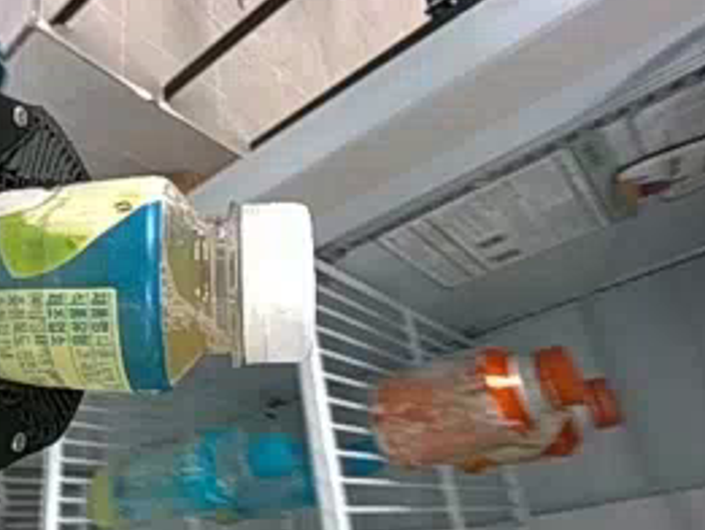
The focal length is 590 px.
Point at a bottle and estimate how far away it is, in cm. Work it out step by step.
Pixel: (76, 287)
Edge pixels: (52, 190), (52, 385)
Span in pixels = 385 - 190 = 195 px
Real span ≈ 4.5 cm
Distance from the camera = focal length · real span / span in pixels = 590 · 4.5 / 195 = 13.6 cm
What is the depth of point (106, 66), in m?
1.20
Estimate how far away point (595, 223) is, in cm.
45.6
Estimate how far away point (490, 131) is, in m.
0.35
